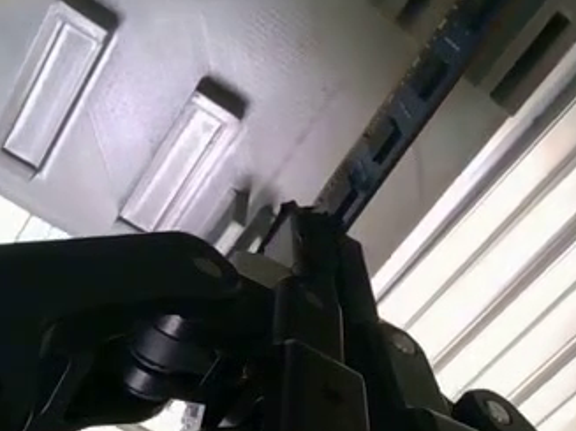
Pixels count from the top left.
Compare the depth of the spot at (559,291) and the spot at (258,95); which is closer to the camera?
the spot at (258,95)
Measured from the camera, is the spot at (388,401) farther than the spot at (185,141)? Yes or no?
no
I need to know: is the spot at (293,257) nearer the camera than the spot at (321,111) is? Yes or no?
yes
